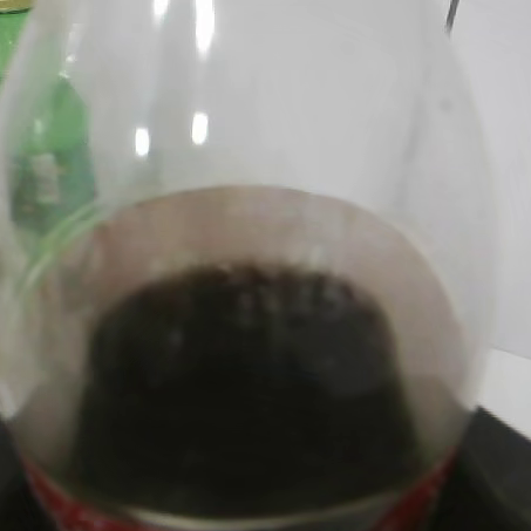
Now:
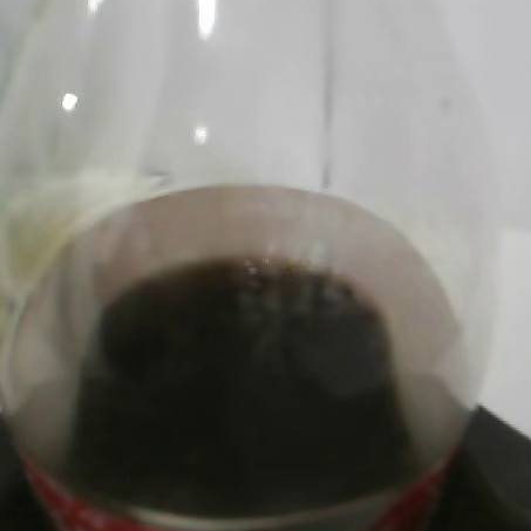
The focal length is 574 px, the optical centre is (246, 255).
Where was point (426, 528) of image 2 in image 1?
on the gripper
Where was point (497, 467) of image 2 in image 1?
on the gripper
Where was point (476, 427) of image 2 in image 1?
on the gripper
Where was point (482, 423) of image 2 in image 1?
on the gripper
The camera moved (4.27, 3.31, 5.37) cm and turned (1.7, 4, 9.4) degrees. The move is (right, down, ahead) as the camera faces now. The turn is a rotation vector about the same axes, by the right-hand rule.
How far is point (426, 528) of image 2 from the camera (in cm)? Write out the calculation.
In image 1: it moves with the camera, so can't triangulate
Depth by eye ≈ 7.6 cm
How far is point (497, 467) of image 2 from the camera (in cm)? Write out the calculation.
In image 1: it moves with the camera, so can't triangulate
Depth by eye ≈ 7.1 cm
